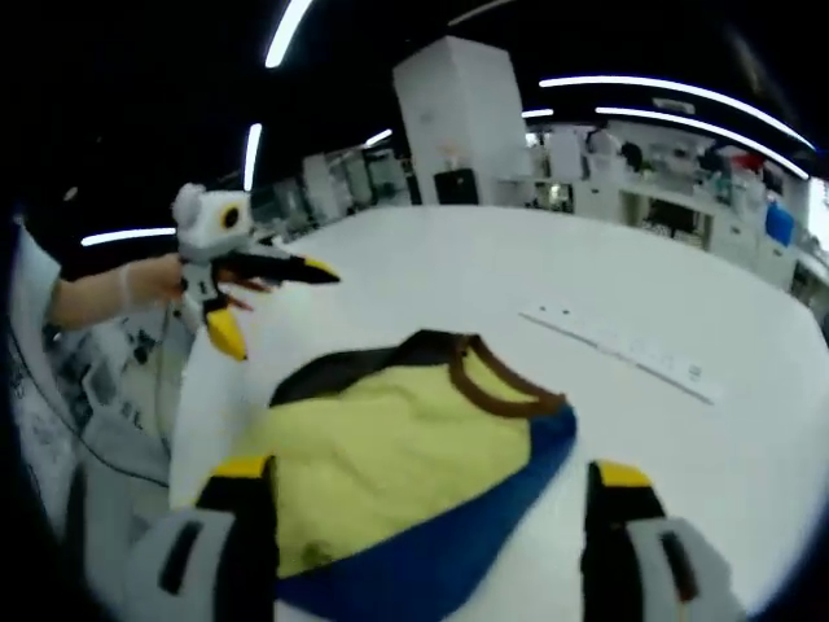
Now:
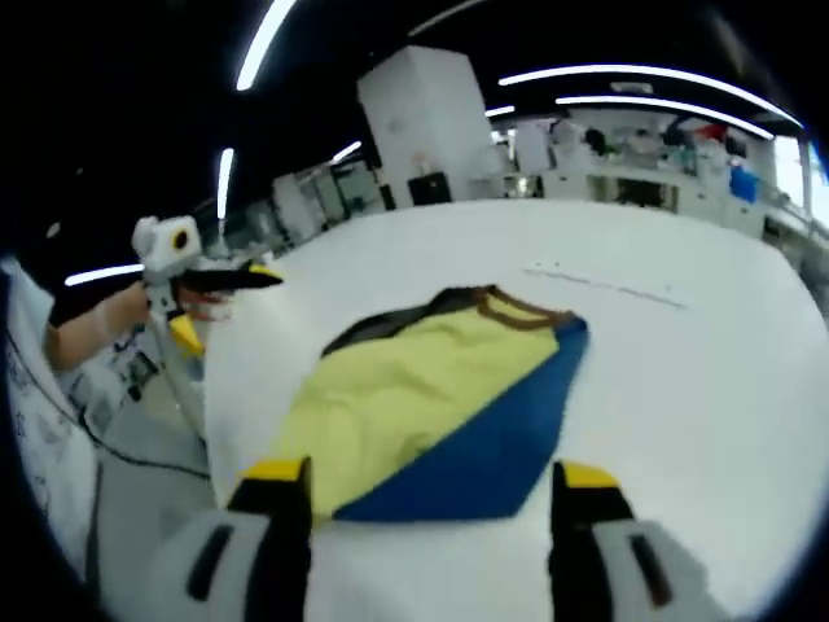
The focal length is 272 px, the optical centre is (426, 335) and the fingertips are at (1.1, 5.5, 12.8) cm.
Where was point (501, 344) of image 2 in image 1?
[465, 431]
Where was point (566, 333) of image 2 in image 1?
[548, 434]
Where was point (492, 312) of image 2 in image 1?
[464, 380]
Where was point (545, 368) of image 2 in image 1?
[505, 487]
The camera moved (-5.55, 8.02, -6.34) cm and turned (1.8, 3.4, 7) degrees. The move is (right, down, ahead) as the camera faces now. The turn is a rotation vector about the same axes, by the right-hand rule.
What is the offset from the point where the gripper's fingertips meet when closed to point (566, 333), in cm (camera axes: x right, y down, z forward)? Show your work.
Same point in image 1: (548, 434)
Lens distortion: too large to triangulate
Depth by eye ≈ 26.6 cm
Right of the camera ≈ 15.1 cm
Down from the camera ≈ -0.2 cm
Offset = (right, down, depth) − fingertips = (15.1, -0.2, 26.6) − (1.1, 5.5, 12.8) = (14.0, -5.7, 13.8) cm
Between the fingers? no
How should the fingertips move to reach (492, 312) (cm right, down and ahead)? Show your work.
Same point in image 1: (464, 380)
Lens distortion: small
Corrected for the turn = (464, 380) rotated by (-1.8, -3.4, -7) degrees = (454, 384)
Disparity in y = 384 − 312 = 72 px
Pixels from centre = 384 − 335 = 49 px
Depth = (focal length × move down − pixels from centre × move ahead) / disparity = (272 × 8.02 − 49 × (-6.34)) / 72 = (2181.44 − (-310.66)) / 72 = 2492.1 / 72 = 34.6 cm
Right of the camera ≈ 8.7 cm
Down from the camera ≈ -2.9 cm
Offset = (right, down, depth) − fingertips = (8.7, -2.9, 34.6) − (1.1, 5.5, 12.8) = (7.6, -8.4, 21.8) cm
Between the fingers? no
